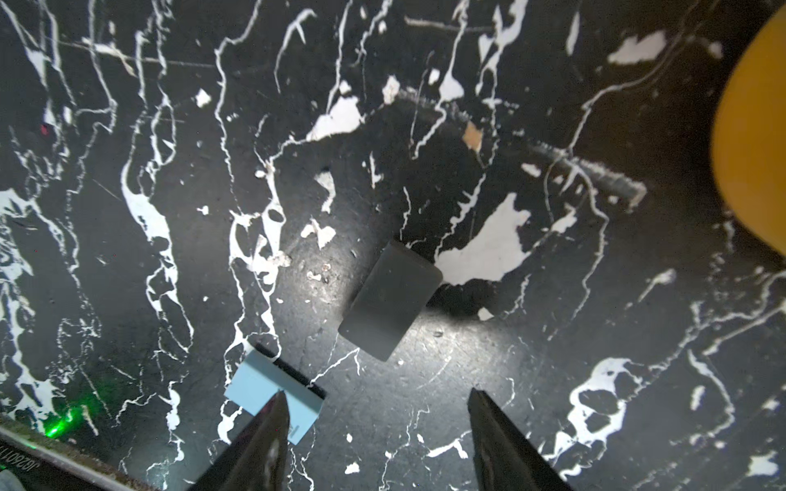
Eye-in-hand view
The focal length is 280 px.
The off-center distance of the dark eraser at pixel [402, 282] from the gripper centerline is 0.7 centimetres to the right.
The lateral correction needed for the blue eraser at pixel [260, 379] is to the left.
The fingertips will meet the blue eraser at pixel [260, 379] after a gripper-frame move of 5.8 centimetres to the left, 2.2 centimetres down and 2.8 centimetres forward.
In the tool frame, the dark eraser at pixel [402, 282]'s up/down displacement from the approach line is 2.9 centimetres up.
